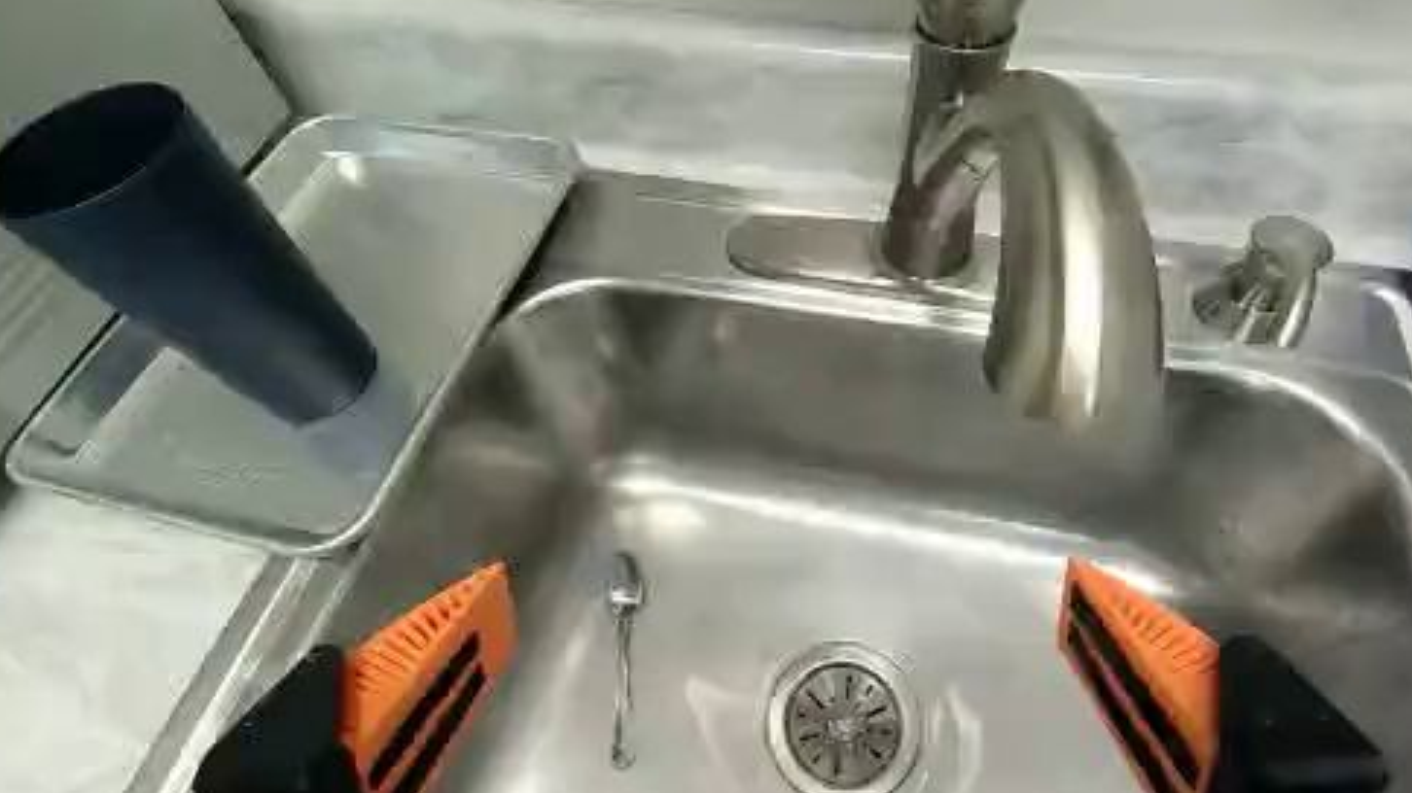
**Would it be a mistake to say the drain is farther from the camera than the faucet?**
No

**After spinning the image a half circle, would the faucet lie left or right of centre?**
Left

**If the true camera distance of the drain were mistakenly recorded as the distance of the cup, would the recorded value for the cup be too high or too low?**
Too high

**Does hugging the left side of the frame give less or more clearance from the metal tray at (418, 220) than hugging the right side?**
Less

**If the photo were mistakenly rotated 180 degrees and then flipped top-to-bottom, which side of centre would the metal tray at (418, 220) be on, right or left?**
Right

**If someone blew on the cup from the side facing away from the middle of the photo, which way would it drift in the image, right or left?**
Right

